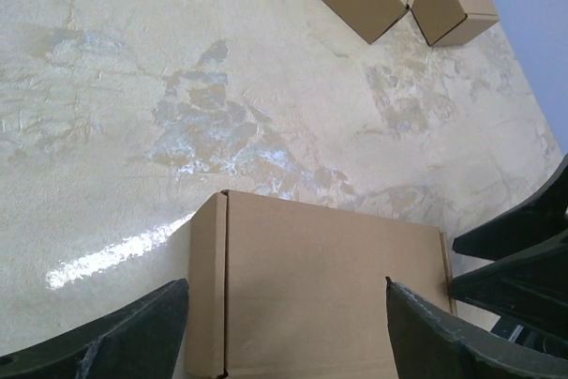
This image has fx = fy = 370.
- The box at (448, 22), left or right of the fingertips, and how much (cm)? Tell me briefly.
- Estimate: 17.5 cm right.
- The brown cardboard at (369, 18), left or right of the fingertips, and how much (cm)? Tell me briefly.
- Estimate: 7.3 cm right.
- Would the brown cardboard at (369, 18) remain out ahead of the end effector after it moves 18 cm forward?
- Yes.
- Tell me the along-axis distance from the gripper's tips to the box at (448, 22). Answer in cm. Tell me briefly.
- 37.2 cm more.
